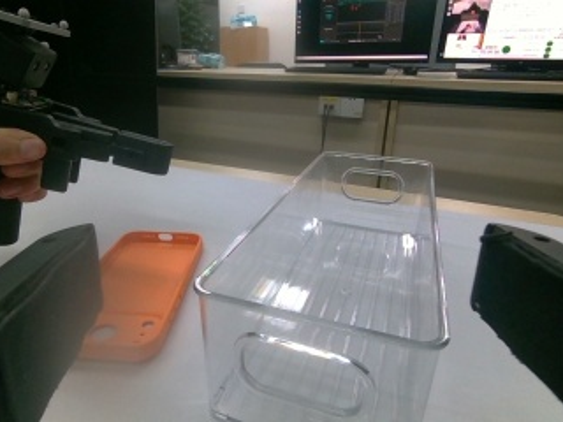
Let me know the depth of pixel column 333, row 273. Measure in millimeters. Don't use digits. Three hundred nine millimetres
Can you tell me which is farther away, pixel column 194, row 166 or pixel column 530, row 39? Pixel column 530, row 39
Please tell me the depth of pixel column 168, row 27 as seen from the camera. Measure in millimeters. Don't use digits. Two thousand one hundred seventy-nine millimetres
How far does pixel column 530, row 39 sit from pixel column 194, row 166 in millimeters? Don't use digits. One thousand four hundred eighty-nine millimetres
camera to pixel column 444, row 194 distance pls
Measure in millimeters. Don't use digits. One thousand five hundred thirty millimetres
